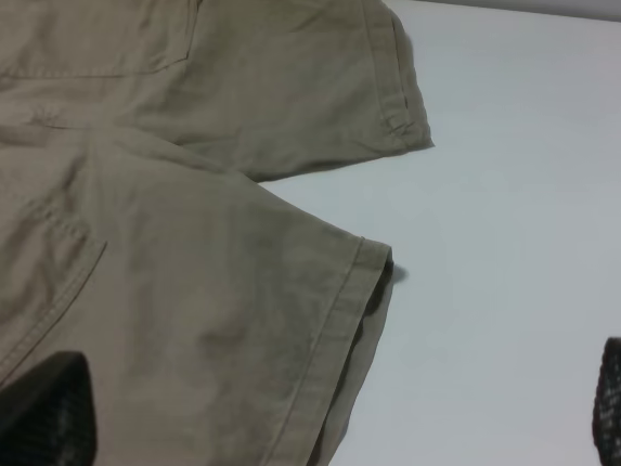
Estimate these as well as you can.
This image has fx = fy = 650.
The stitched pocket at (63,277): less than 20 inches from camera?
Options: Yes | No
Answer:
Yes
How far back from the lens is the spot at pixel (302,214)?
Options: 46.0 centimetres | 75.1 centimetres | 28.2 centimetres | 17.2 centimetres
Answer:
46.0 centimetres
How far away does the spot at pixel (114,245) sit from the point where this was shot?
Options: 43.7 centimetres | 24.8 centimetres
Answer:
43.7 centimetres
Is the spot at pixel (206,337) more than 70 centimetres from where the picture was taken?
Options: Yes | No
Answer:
No
